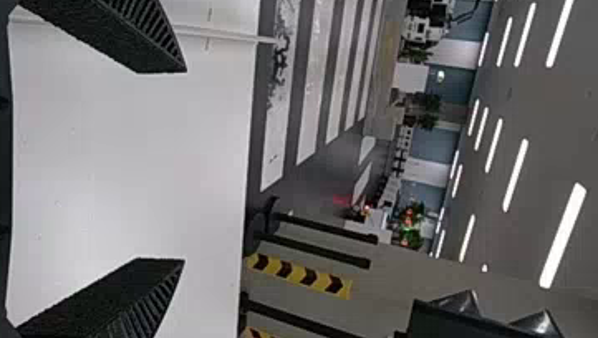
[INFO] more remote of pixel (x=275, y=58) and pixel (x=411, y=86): pixel (x=411, y=86)
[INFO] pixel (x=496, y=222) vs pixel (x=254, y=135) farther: pixel (x=496, y=222)
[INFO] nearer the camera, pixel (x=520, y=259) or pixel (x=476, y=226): pixel (x=520, y=259)
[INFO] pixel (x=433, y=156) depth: 14.0 meters
